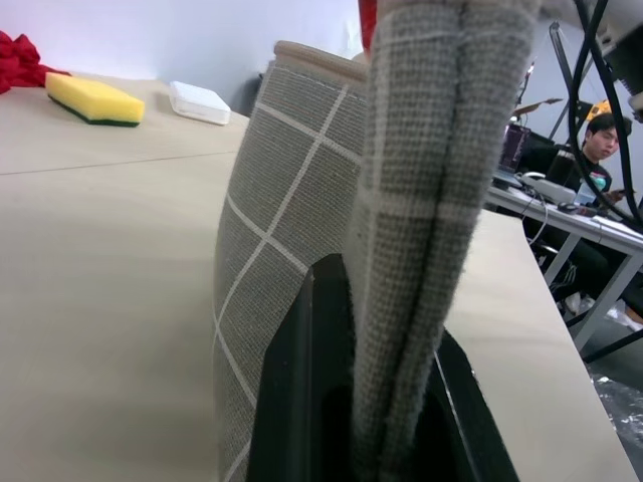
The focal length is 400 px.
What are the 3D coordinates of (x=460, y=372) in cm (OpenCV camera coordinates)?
(2.3, 2.1, 6.5)

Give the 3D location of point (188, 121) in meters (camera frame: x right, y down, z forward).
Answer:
(-0.201, -0.186, 0.600)

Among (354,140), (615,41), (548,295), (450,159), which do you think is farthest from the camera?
(548,295)

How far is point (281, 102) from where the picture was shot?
132 millimetres

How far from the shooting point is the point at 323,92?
119mm

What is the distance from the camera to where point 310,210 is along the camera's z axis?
0.368ft

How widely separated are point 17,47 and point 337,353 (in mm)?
660

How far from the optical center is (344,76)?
11.4cm

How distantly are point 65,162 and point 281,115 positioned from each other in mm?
277

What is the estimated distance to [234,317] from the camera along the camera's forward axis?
0.123m

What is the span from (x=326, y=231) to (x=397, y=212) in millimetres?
51

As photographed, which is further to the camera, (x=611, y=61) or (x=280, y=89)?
(x=611, y=61)

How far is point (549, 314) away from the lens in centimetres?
38.1

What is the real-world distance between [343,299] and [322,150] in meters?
0.058

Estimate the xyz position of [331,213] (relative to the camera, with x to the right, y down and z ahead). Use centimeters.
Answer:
(0.3, -0.8, 10.8)

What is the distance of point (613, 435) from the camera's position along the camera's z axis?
0.799ft

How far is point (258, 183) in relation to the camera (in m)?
0.131

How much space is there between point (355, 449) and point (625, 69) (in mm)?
337

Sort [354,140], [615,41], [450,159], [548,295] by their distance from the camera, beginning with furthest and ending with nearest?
[548,295], [615,41], [354,140], [450,159]

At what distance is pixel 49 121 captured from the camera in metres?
0.406

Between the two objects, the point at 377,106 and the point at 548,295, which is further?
the point at 548,295

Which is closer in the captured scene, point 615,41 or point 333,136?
point 333,136
